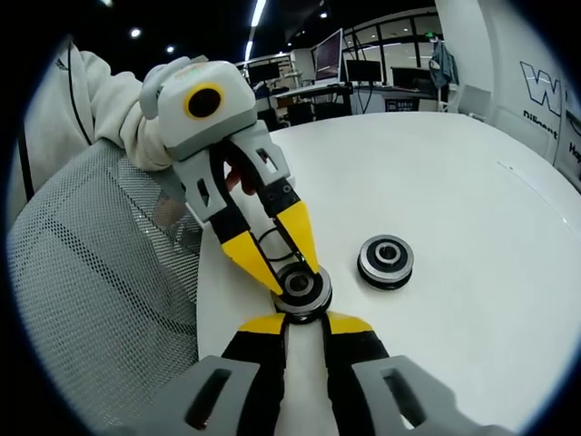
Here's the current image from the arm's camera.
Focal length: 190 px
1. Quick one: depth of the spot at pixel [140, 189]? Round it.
About 19 cm from the camera.
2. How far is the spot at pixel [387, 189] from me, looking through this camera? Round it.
Maybe 21 cm.
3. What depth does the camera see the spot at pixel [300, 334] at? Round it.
It's 11 cm away.
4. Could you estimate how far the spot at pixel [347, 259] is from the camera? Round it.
About 15 cm from the camera.
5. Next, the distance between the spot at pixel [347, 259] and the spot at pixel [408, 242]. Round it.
Just about 6 cm.
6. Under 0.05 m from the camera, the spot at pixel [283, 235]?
No.
